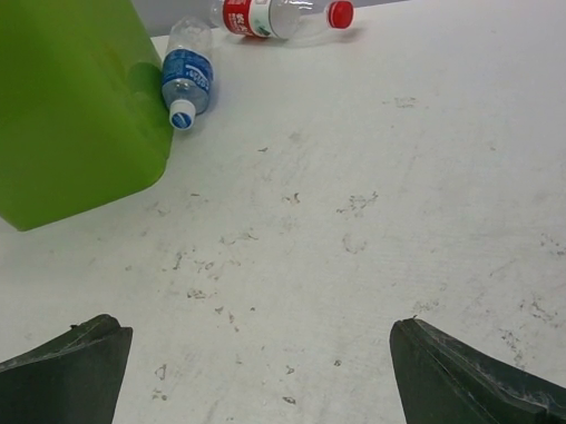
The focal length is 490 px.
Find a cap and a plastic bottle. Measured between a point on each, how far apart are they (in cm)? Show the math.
Cap: pixel (183, 108), depth ≈ 59.7 cm
Plastic bottle: pixel (186, 66), depth ≈ 61.4 cm
Gap in the image plane ≈ 6.0 cm
Depth gap = 61.4 - 59.7 = 1.7 cm
Total distance = √(gap in the image plane² + depth gap²) = √(6.0² + 1.7²) = 6.2 cm
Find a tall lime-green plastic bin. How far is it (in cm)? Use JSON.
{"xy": [9, 84], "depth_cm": 47.6}
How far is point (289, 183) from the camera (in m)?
0.50
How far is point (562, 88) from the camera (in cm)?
44.0
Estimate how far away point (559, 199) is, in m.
0.37
